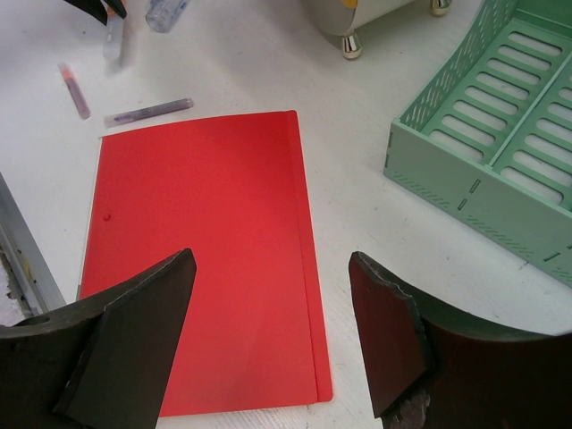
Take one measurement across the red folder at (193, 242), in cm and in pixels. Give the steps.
Real span ≈ 31.7 cm
Opposite edges: (178, 123), (215, 411)
Span in pixels = √((215 − 178)² + (411 − 123)²) = 290 px
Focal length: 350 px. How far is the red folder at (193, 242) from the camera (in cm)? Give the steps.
Distance = focal length × real span ÷ span in pixels = 350 × 31.7 ÷ 290 = 38.3 cm
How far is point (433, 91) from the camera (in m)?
0.325
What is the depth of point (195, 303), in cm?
33.9
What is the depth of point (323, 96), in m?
0.421
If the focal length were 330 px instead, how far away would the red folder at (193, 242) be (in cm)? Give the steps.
Distance = focal length × real span ÷ span in pixels = 330 × 31.7 ÷ 290 = 36.1 cm
